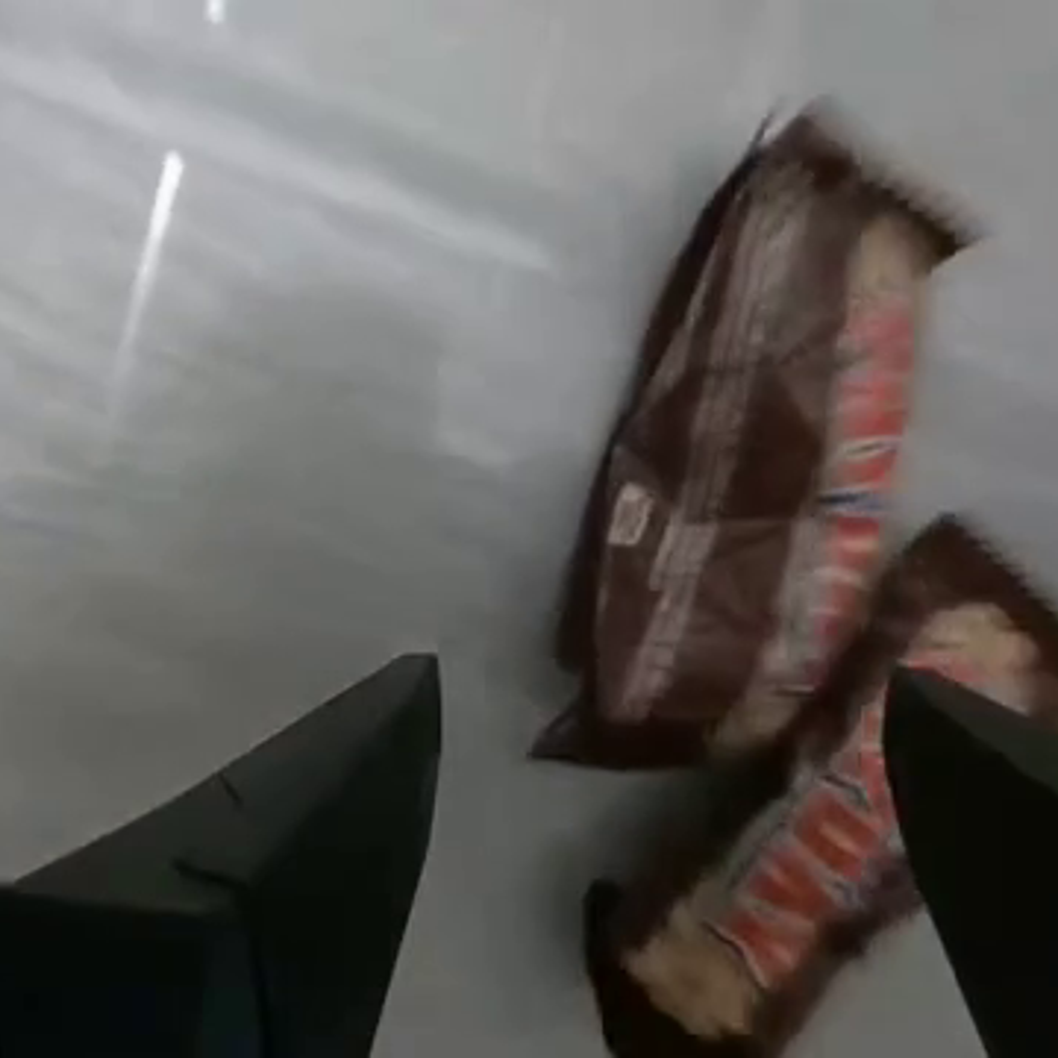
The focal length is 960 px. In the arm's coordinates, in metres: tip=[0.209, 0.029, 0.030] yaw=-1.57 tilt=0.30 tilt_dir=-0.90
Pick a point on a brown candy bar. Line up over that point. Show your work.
Brown candy bar: pixel (739, 527)
Spot straight below the gripper: (613, 632)
Offset right in the picture ≈ 0.018 m
Offset up in the picture ≈ 0.015 m
Picture right, in the arm's axes = (cos(yaw), sin(yaw)) = (cos(-1.57), sin(-1.57)) = (0.001, -1.000)
Picture up, in the arm's axes = (-sin(yaw), cos(yaw)) = (1.000, 0.001)
Move = offset right × picture right + offset up × picture up = 0.018 × (0.001, -1.000) + 0.015 × (1.000, 0.001) = (0.015, -0.018) m
New position = tip + move = (0.209, 0.029) + (0.015, -0.018) = (0.224, 0.011) m
Distance to move = √(0.015² + (-0.018)²) = 0.023 m
Already lined up (within 0.02 m)? 0.023 ≥ 0.02, so no
